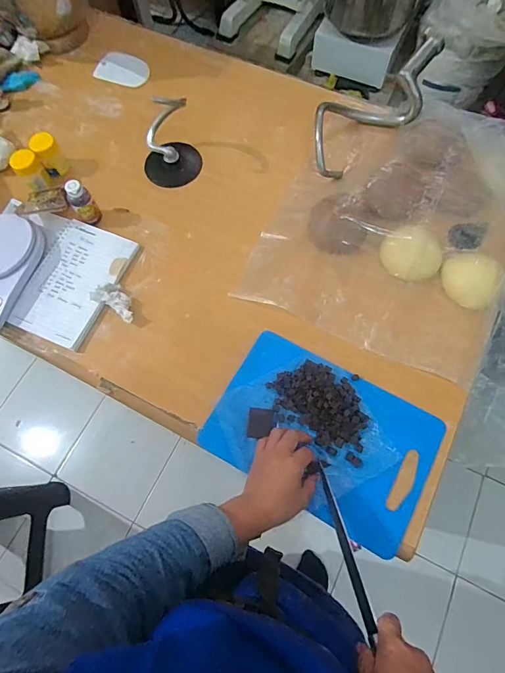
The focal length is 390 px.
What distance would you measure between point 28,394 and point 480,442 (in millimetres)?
1385

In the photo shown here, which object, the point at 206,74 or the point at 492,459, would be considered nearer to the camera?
the point at 492,459

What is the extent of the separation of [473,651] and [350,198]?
138.5cm

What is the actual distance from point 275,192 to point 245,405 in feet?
1.339

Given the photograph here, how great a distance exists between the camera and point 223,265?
67.9 cm

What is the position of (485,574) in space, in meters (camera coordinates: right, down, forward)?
(0.737, 0.751, 1.248)

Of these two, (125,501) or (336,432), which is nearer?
(336,432)

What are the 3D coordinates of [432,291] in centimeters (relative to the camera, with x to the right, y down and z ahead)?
(27.6, -6.9, 60.5)

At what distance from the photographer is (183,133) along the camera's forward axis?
2.511ft

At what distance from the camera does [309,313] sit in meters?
0.609

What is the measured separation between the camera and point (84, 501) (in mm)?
1240

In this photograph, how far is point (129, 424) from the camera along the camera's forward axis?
129.5 cm

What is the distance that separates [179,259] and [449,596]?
117.1cm

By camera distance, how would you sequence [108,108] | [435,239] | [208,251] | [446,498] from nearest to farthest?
[435,239], [208,251], [108,108], [446,498]

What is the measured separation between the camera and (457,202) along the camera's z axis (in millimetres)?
640

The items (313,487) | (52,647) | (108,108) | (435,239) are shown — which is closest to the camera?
(52,647)

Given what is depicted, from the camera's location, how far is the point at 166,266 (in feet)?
2.219

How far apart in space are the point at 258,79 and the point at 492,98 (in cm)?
118.2

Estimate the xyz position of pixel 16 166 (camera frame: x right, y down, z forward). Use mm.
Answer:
(-415, -298, 692)

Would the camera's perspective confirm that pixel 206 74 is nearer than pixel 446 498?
Yes

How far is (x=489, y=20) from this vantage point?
131.6cm

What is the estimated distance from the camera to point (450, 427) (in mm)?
553

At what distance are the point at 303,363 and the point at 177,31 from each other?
2102mm
